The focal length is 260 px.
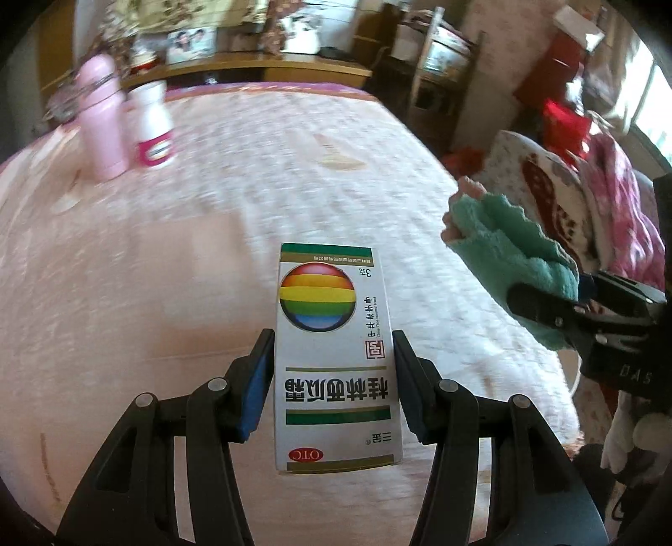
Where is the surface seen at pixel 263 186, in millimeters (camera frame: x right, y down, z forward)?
(-74, -95, 262)

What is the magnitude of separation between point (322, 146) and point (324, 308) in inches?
11.76

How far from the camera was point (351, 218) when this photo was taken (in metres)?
0.26

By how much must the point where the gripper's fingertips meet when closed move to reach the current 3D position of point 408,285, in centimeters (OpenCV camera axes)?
(6.7, -2.5, 9.3)

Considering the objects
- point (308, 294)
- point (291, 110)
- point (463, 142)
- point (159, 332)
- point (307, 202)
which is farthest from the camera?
point (463, 142)

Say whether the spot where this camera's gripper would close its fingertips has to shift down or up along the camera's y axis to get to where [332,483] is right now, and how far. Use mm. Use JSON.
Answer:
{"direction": "down", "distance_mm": 96}

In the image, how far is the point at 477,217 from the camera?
14.3 centimetres

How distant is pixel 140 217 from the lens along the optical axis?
206 mm

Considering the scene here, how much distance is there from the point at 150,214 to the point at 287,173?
161 millimetres

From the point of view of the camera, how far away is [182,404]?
2.70 inches

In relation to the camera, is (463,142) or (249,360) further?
(463,142)

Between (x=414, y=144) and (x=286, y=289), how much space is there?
16.68 inches

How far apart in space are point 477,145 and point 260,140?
1512 mm

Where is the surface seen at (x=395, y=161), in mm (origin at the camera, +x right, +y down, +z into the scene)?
(94, -171, 355)

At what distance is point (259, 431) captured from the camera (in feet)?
0.45

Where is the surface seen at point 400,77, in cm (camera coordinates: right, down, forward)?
(36.4, -105.6, 105.4)

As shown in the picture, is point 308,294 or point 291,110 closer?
point 308,294

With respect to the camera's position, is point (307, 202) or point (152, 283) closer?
point (152, 283)

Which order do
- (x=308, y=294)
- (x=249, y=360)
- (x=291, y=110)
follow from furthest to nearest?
(x=291, y=110), (x=308, y=294), (x=249, y=360)

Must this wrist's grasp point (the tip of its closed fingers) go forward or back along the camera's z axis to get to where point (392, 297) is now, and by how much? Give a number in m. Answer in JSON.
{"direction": "forward", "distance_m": 0.082}

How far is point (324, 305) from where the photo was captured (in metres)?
0.11

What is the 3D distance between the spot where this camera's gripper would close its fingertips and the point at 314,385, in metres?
0.04

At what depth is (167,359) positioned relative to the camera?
0.478 feet

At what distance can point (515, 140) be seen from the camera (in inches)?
25.15

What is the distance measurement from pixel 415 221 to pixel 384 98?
1383mm

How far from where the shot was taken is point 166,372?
0.14 metres

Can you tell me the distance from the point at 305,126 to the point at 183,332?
0.35 metres
